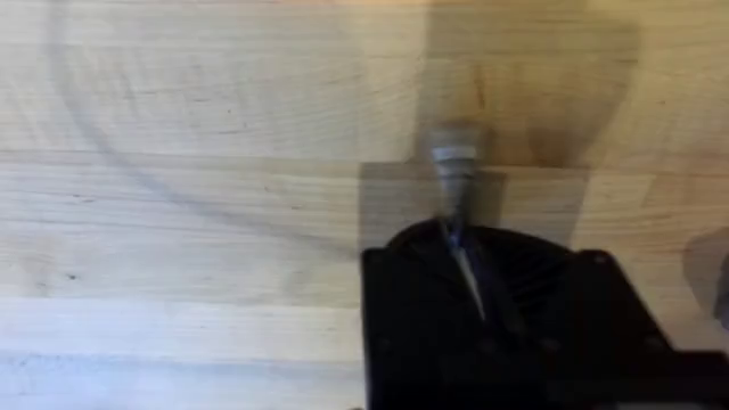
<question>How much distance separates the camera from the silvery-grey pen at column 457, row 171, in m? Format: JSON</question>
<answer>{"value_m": 0.190}</answer>
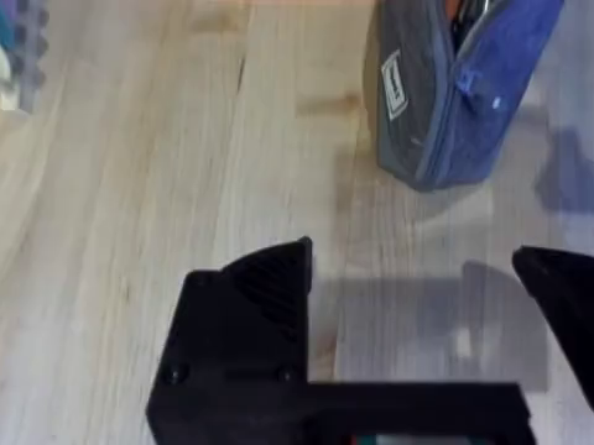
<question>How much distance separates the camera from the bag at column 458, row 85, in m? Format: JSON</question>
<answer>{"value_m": 0.234}</answer>
